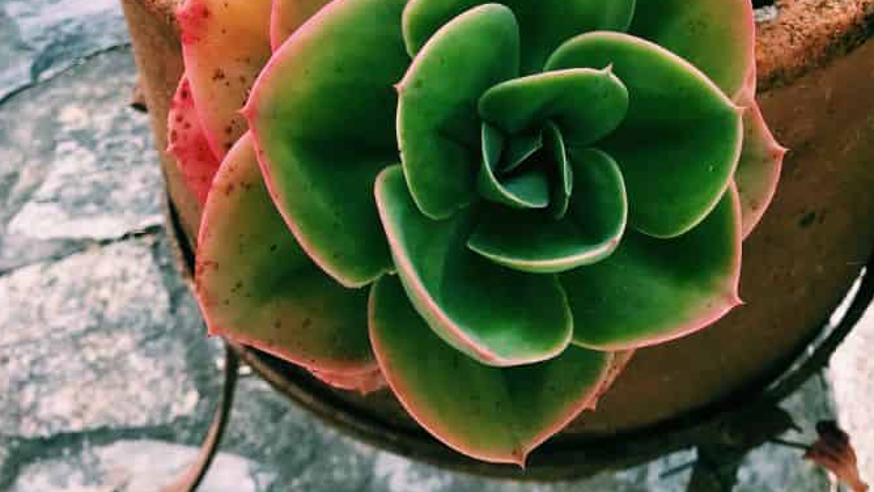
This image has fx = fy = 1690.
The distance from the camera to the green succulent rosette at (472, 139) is 37.0 centimetres.
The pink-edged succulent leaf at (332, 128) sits 36.5 centimetres from the camera.
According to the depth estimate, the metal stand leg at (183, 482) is 68.0 centimetres from the camera.
